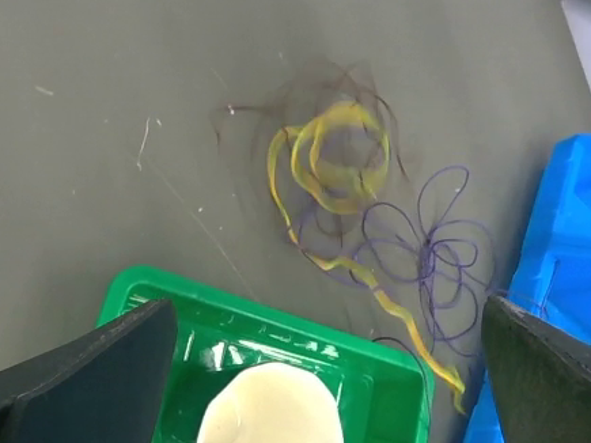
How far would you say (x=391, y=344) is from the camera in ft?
1.52

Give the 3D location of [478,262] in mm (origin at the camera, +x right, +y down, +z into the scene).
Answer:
(189, 43, 537)

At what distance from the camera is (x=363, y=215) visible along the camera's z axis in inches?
18.89

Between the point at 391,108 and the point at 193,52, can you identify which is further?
the point at 391,108

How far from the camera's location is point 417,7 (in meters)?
0.58

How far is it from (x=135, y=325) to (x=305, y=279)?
31.7cm

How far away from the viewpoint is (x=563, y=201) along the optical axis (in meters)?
0.54

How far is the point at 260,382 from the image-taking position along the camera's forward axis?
0.28 m

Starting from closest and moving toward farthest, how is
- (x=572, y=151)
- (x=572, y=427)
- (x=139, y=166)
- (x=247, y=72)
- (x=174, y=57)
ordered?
(x=572, y=427) < (x=139, y=166) < (x=174, y=57) < (x=247, y=72) < (x=572, y=151)

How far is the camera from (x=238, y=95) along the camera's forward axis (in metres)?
0.45

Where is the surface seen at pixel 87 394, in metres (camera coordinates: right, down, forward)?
(-0.038, 0.032, 0.098)

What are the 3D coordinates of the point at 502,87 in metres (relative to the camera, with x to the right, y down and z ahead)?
(0.245, -0.159, 0.623)

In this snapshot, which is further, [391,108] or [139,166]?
[391,108]

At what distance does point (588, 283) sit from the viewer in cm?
51.6

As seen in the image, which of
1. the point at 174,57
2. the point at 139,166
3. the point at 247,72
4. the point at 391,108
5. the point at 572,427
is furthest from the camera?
the point at 391,108

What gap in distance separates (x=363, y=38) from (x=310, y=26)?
61 millimetres

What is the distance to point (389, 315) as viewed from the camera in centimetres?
46.8

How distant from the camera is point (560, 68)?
69.5 cm

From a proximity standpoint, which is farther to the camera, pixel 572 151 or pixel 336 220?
pixel 572 151

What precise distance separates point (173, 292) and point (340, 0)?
0.35 metres

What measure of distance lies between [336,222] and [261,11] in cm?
19.8

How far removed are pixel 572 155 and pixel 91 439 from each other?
1.942 feet

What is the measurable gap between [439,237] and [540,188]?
159mm
